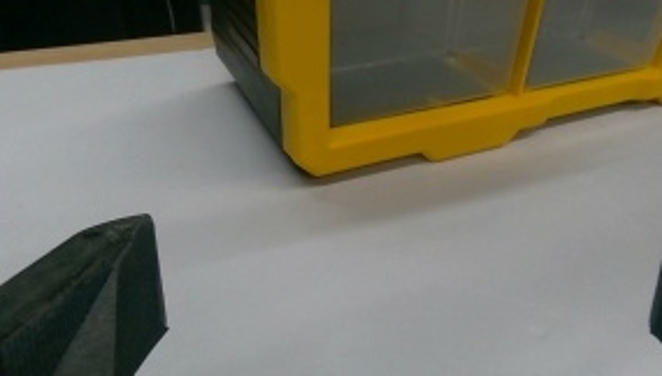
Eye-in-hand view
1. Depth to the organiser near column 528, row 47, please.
26.6 cm.
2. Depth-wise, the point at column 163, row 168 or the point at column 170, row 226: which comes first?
The point at column 170, row 226.
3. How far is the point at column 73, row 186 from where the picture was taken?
24.5 cm.
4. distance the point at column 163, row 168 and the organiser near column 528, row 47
20.1 cm.
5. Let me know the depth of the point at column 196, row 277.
19.7 cm.
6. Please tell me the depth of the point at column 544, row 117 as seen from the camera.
28.8 cm.
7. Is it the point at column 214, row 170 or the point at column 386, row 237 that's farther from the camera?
The point at column 214, row 170.
